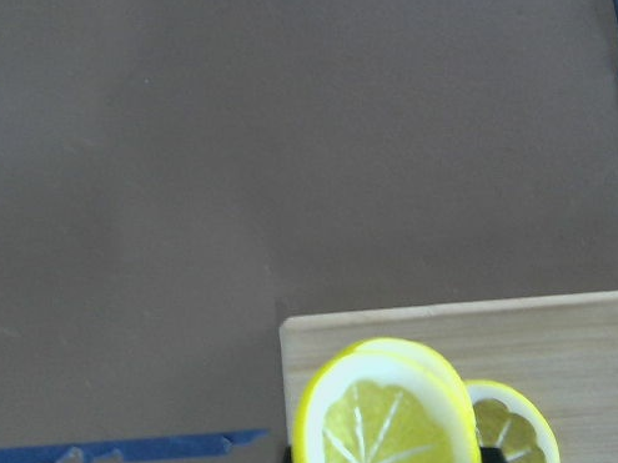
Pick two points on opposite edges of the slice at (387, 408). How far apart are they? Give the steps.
Actual span ~ 3.7 cm
Opposite edges: (299, 408), (462, 408)
Apparent span = 462 - 299 = 163 px
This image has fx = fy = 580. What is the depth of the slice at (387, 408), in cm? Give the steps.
Depth = focal length * actual span / apparent span = 580 * 3.7 / 163 = 13.2 cm
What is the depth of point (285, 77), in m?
0.275
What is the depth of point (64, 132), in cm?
28.5
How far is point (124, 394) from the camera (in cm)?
26.9
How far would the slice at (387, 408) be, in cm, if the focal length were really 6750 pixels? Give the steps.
Depth = focal length * actual span / apparent span = 6750 * 3.7 / 163 = 153.2 cm
